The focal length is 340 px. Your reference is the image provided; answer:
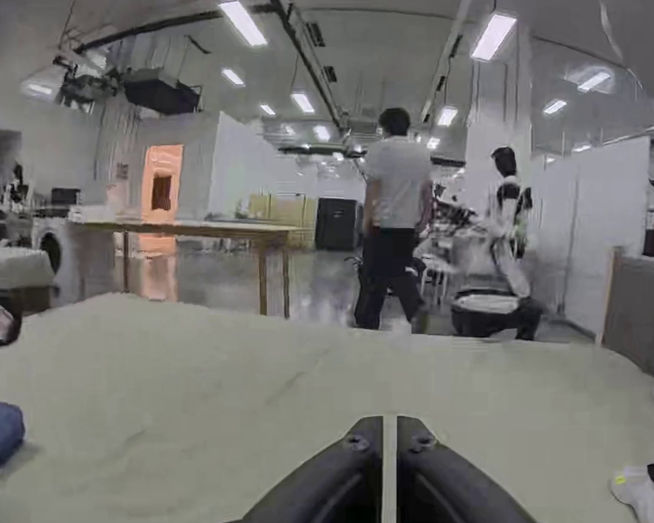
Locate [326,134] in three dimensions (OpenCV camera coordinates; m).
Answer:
(-0.086, -3.205, 8.325)

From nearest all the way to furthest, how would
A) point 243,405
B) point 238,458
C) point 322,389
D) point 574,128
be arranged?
point 238,458 → point 243,405 → point 322,389 → point 574,128

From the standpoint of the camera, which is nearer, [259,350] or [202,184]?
[259,350]

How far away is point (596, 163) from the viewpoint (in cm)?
234.6

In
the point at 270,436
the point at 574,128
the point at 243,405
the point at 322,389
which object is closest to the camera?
the point at 270,436

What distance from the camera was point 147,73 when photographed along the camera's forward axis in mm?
5381

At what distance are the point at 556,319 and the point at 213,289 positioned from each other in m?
3.82

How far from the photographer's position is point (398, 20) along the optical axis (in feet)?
17.84

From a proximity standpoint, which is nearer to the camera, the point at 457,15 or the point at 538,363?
the point at 538,363

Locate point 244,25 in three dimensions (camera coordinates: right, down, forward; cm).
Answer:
(-123.6, -311.0, 382.6)

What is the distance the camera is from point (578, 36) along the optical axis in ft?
13.86

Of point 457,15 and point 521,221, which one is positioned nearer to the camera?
point 521,221

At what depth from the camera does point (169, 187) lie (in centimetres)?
712.8

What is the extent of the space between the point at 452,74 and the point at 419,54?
845mm

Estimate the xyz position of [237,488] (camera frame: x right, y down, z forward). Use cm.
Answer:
(-12.9, 28.6, 37.1)

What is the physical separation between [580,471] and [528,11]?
662.0 cm

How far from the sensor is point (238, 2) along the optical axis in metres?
3.30

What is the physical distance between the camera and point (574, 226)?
8.852ft

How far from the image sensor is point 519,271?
2305mm

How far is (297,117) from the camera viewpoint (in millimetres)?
8114

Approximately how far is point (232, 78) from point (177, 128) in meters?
1.96

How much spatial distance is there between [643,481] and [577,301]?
117.04 inches

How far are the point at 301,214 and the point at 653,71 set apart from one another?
7.43 m
